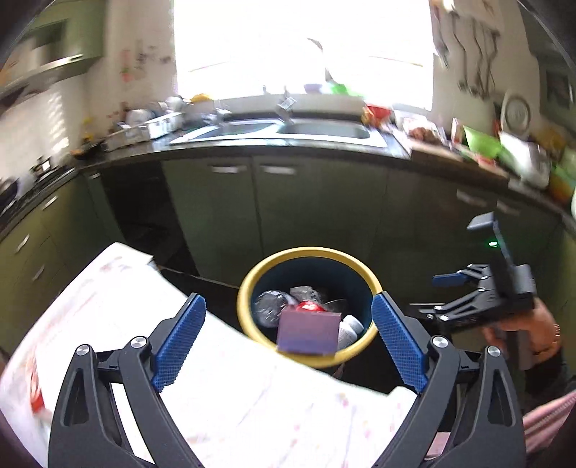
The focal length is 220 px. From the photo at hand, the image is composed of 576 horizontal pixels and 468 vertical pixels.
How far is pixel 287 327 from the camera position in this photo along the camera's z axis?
258mm

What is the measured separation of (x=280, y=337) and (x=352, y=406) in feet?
0.397

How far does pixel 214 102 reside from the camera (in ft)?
3.381

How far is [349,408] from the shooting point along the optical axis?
6.45 inches

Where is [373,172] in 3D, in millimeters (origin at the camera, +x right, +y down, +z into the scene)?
(244, -181, 563)

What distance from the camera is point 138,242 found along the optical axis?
44.24 inches

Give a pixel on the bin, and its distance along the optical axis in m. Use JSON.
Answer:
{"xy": [248, 288], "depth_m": 0.355}

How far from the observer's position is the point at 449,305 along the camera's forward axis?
0.185m

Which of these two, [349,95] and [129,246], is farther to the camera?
[129,246]

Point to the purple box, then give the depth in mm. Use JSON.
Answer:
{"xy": [309, 332], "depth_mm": 256}

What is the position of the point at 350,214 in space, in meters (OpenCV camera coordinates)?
(0.199, -0.072, 0.665)

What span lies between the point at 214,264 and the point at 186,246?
164 mm

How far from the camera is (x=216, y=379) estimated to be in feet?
0.631

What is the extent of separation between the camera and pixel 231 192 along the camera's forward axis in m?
0.734

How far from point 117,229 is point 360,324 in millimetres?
1451

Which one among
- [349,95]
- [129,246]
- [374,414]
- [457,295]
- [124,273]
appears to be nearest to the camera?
[374,414]

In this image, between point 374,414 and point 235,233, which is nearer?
point 374,414

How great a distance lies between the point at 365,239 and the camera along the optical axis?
0.703 m

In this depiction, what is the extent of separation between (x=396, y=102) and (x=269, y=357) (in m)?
1.148
